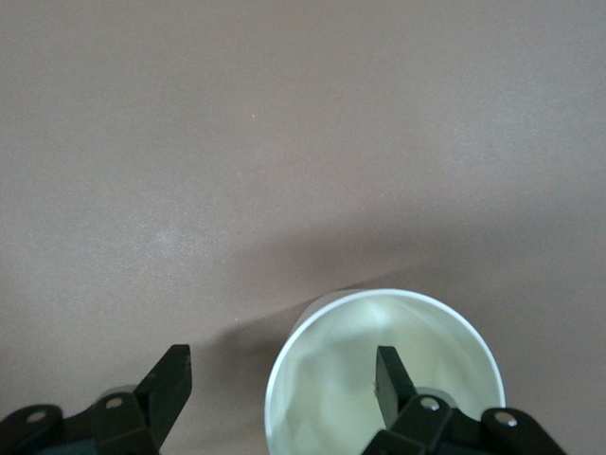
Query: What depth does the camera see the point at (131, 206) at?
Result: 7.7 inches.
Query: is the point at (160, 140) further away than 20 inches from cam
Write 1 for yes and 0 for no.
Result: 0
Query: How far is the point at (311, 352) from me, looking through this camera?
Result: 7.5 inches.
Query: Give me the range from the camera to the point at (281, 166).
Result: 7.8 inches.
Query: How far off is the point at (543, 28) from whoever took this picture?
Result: 8.3 inches.
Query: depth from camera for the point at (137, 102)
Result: 7.8 inches.
